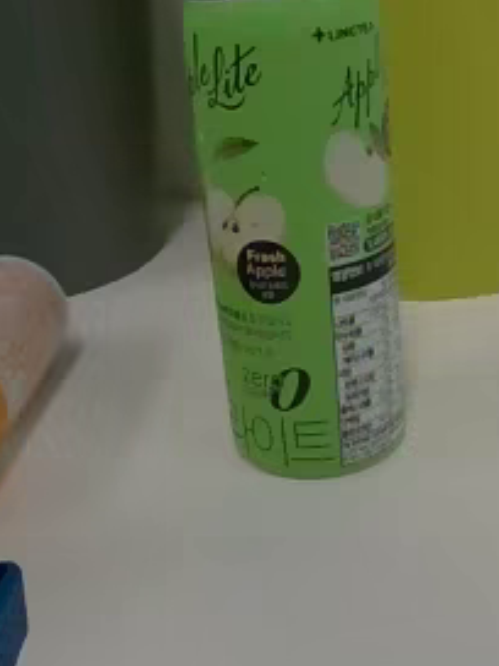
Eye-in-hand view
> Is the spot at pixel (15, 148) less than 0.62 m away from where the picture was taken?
Yes
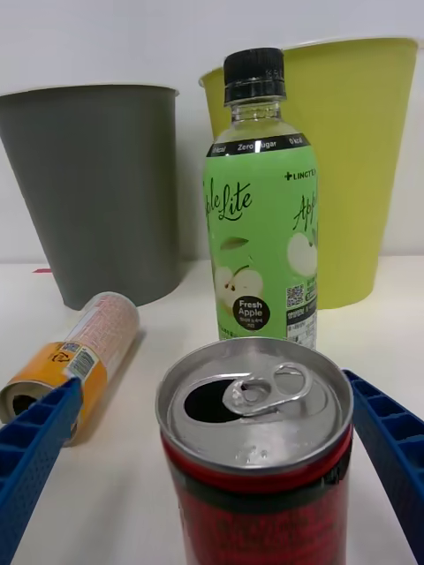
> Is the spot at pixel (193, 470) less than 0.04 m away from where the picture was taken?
No
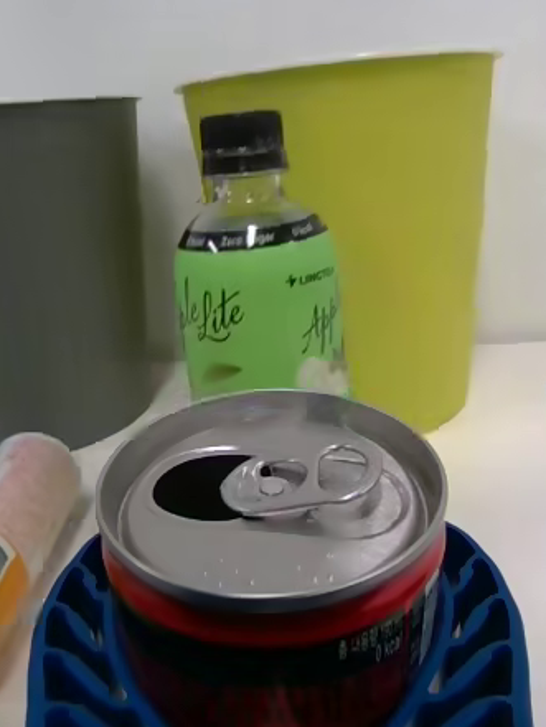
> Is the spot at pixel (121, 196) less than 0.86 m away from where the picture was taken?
Yes
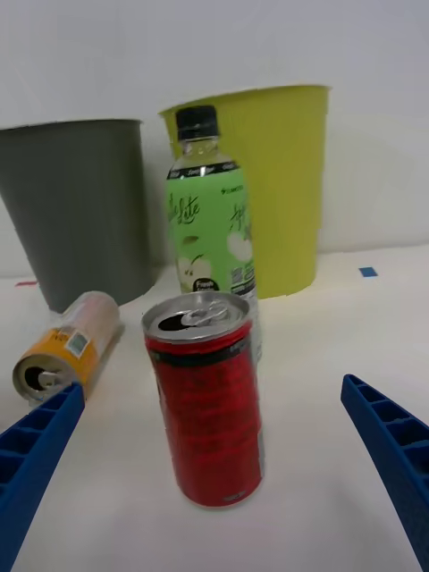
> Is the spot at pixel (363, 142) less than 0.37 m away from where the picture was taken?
No
